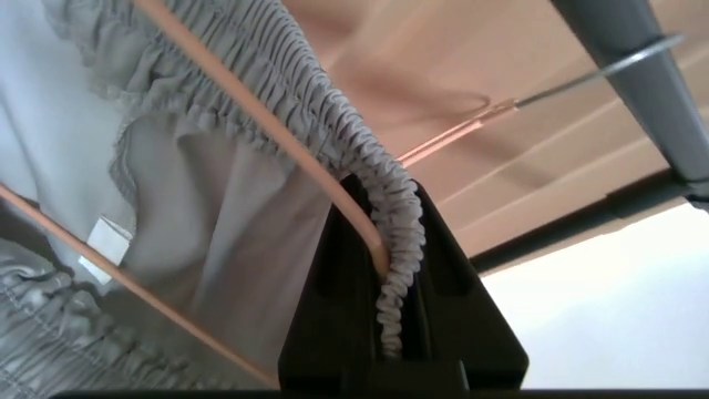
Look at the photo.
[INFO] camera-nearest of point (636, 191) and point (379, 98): point (636, 191)
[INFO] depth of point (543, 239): 32.3 cm
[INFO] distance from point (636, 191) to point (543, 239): 8.2 cm
